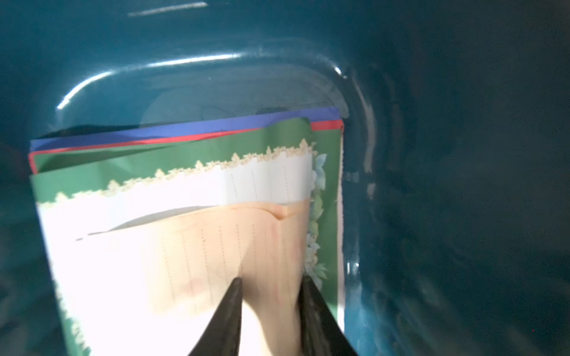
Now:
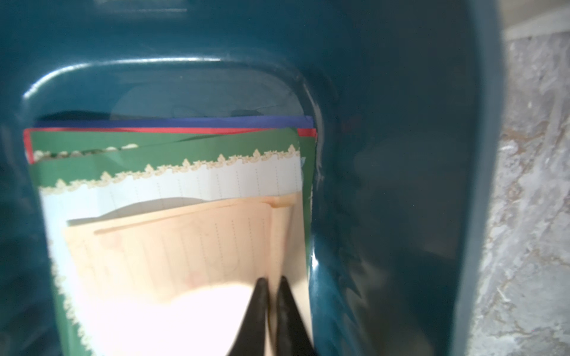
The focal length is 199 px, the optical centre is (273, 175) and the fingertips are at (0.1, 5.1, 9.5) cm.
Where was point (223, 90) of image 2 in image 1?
[255, 90]
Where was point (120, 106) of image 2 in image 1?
[149, 113]
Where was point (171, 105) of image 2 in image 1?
[200, 109]
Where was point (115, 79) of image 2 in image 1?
[144, 85]
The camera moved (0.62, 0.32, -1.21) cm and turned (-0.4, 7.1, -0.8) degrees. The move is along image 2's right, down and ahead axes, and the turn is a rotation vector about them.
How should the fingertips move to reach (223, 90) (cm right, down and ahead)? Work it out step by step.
In image 1: (255, 90)
Lens distortion: small
Without the rotation = (255, 90) rotated by (0.4, -7.1, 0.8) degrees = (231, 86)
Disparity in x = 231 - 223 = 8 px, too small to triangulate
Estimated depth: about 9.2 cm
Right of the camera: about -2.3 cm
Down from the camera: about -3.6 cm
Offset = (right, down, depth) - fingertips = (-2.3, -3.6, 9.2) - (0.1, 5.1, 9.5) = (-2.4, -8.7, -0.3) cm
Between the fingers? no
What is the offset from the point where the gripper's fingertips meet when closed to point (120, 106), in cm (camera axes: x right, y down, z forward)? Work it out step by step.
In image 1: (149, 113)
Lens distortion: small
Without the rotation = (149, 113) rotated by (0.4, -7.1, 0.8) degrees = (112, 104)
Disparity in x = 112 - 120 = -8 px, too small to triangulate
Estimated depth: about 8.9 cm
Right of the camera: about -6.9 cm
Down from the camera: about -2.9 cm
Offset = (right, down, depth) - fingertips = (-6.9, -2.9, 8.9) - (0.1, 5.1, 9.5) = (-7.0, -8.0, -0.6) cm
Between the fingers? no
